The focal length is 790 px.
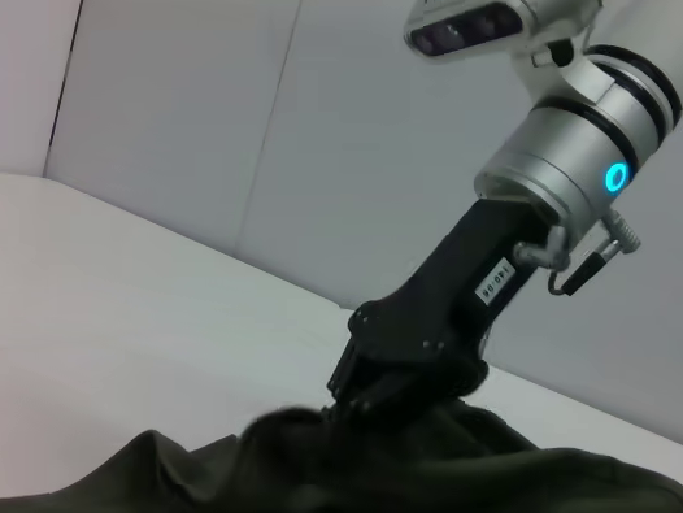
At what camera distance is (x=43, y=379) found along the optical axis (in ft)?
1.720

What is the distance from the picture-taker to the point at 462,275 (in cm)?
41.0

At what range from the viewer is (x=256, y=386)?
62.9 centimetres

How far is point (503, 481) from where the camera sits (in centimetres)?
40.9

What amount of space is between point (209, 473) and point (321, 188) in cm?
62.5

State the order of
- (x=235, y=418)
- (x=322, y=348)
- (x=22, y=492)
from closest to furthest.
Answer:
(x=22, y=492), (x=235, y=418), (x=322, y=348)

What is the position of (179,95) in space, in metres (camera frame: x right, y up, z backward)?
(-0.229, 0.228, -1.123)

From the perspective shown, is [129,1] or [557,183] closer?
[557,183]

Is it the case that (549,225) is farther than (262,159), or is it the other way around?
(262,159)

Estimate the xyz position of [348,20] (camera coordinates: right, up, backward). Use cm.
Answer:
(0.9, 29.7, -99.8)

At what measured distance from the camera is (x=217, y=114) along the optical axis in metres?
1.094

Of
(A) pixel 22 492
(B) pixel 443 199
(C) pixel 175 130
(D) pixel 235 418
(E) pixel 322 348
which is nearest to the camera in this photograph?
(A) pixel 22 492

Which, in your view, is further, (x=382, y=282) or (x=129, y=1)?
(x=129, y=1)

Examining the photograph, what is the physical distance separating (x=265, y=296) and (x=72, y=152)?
0.479m

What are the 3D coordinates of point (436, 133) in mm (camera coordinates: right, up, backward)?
(113, 147, -944)

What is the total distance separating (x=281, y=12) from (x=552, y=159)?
708 mm

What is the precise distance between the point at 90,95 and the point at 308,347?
2.082 feet

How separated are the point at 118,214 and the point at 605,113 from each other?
84.7 cm

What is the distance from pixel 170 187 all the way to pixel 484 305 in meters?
0.804

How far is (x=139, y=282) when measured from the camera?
2.707 feet

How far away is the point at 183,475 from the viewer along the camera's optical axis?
42.1 cm

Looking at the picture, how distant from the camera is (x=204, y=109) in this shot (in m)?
1.103

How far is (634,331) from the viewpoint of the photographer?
33.42 inches
